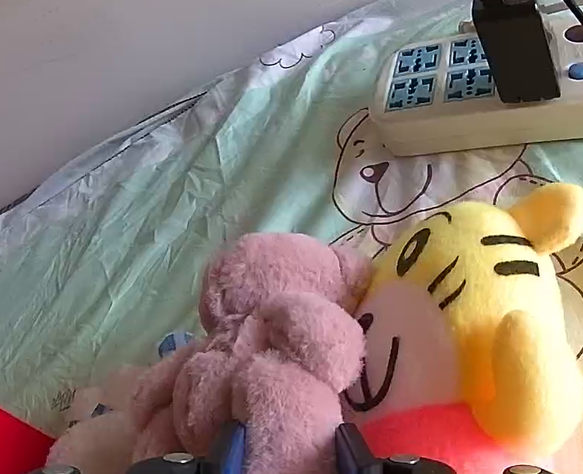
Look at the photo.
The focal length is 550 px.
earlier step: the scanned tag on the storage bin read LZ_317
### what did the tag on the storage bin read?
LZ_317

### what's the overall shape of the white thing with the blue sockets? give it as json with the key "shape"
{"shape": "rectangular"}

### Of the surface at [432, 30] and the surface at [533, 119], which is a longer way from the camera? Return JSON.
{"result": "surface at [432, 30]"}

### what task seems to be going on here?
picking up or moving stuffed toys

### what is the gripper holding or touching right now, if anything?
looks like the fuzzy pink plush

